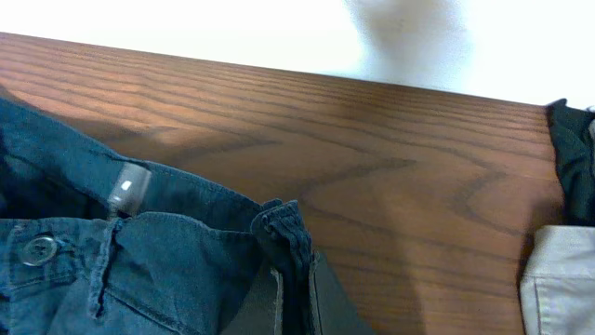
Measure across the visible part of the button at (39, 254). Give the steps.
True span ≈ 1.7 cm
Edge pixels: (31, 240), (45, 262)
Apparent span = √((45 - 31)² + (262 - 240)²) = 26 px
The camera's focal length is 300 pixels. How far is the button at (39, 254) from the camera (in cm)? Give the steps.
Depth = focal length · true span / apparent span = 300 · 1.7 / 26 = 19.6 cm
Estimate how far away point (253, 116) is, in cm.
25.2
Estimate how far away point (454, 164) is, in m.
0.25
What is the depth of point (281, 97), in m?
0.26
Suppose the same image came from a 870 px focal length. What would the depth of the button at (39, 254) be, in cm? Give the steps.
Depth = focal length · true span / apparent span = 870 · 1.7 / 26 = 56.9 cm
